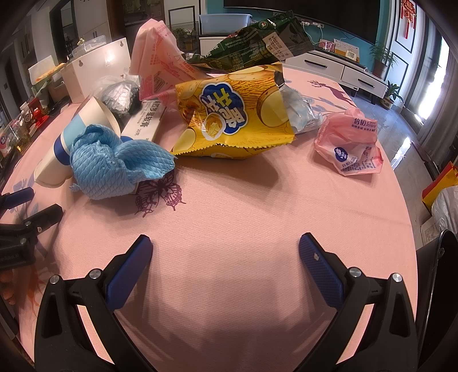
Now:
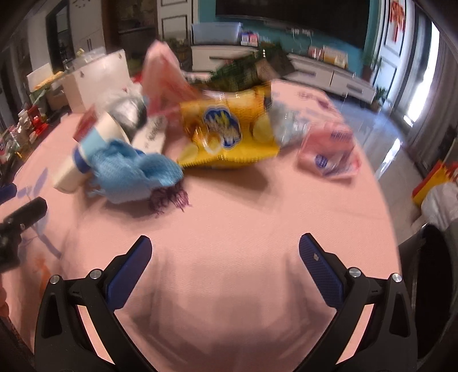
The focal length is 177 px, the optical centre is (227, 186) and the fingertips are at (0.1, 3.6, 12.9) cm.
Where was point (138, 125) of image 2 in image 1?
[130, 110]
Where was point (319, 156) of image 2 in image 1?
[338, 148]
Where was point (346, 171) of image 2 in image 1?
[368, 167]
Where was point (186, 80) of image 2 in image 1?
[184, 57]
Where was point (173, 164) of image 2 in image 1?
[163, 152]
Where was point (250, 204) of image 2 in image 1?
[257, 202]
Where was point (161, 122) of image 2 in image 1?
[157, 107]
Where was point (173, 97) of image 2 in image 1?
[169, 78]
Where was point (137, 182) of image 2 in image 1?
[115, 174]
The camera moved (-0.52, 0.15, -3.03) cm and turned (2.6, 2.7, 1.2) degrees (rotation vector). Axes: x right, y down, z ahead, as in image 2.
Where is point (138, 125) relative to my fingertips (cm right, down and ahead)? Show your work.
Match in image 1: (130, 110)
Lens distortion: too large to triangulate
Depth by eye ≈ 19.3 cm
Right of the camera ≈ -11.3 cm
Down from the camera ≈ -7.7 cm
From the fingertips = (right, down, depth) - fingertips = (-11.3, -7.7, 19.3) - (0.1, 3.6, 12.9) = (-11.4, -11.3, 6.4) cm
Between the fingers? no
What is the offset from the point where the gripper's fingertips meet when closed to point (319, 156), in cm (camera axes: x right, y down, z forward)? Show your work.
Match in image 1: (338, 148)
Lens distortion: too large to triangulate
Depth by eye ≈ 17.6 cm
Right of the camera ≈ 10.2 cm
Down from the camera ≈ -3.3 cm
From the fingertips = (right, down, depth) - fingertips = (10.2, -3.3, 17.6) - (0.1, 3.6, 12.9) = (10.1, -6.9, 4.7) cm
Between the fingers? no
